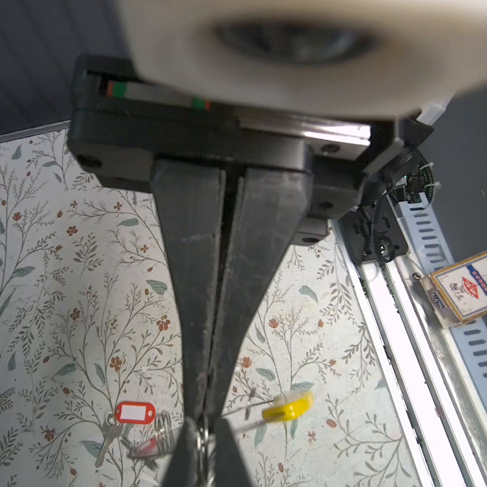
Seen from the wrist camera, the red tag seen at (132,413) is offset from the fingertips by 8.2cm left.
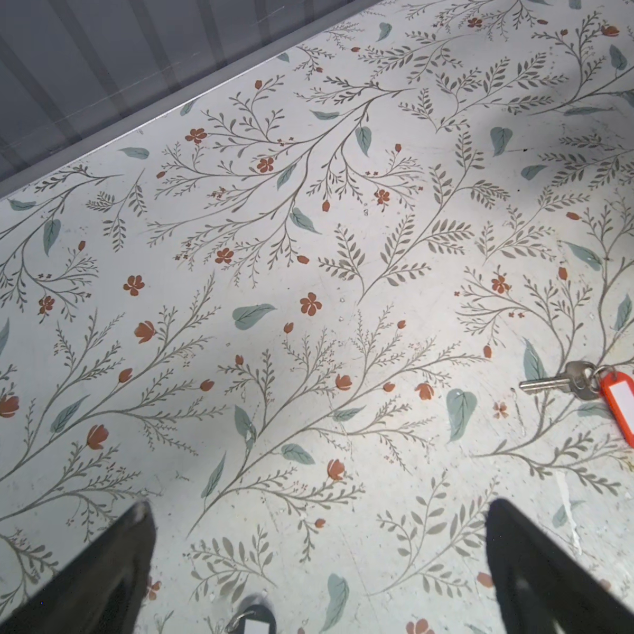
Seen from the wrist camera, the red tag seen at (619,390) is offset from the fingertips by 19.8cm right.
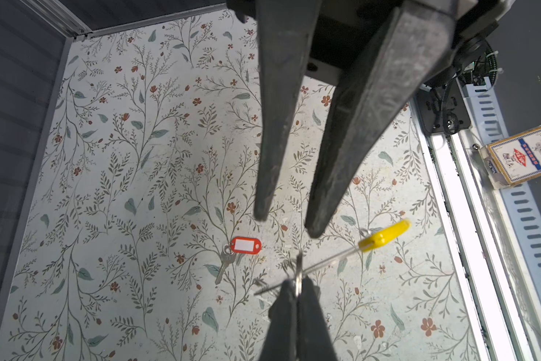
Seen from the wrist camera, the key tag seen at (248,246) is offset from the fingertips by 7.0cm left.
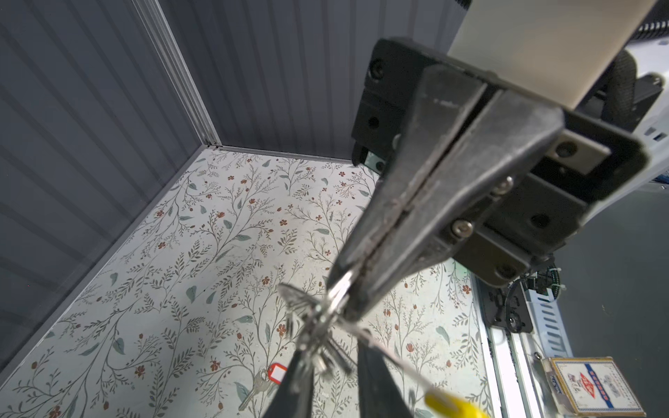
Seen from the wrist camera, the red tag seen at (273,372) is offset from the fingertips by 8.9cm left.
